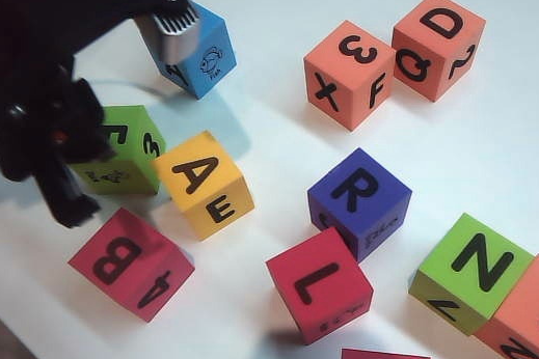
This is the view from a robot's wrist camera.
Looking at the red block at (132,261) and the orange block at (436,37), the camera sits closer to the red block.
